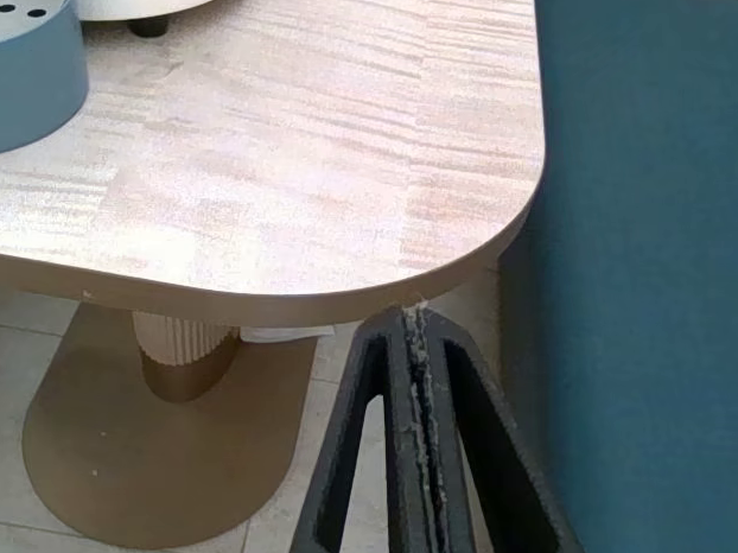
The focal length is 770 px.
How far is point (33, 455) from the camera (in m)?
1.070
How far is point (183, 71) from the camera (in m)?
0.406
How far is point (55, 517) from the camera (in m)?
1.017
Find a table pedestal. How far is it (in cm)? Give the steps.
Location: (153, 469)
Edges: (27, 413), (291, 454)
Apparent size = √((291 − 27)² + (454 − 413)²) = 267 px
Real size ≈ 38.7 cm
Depth = focal length × real size / apparent size = 770 × 38.7 / 267 = 111.6 cm
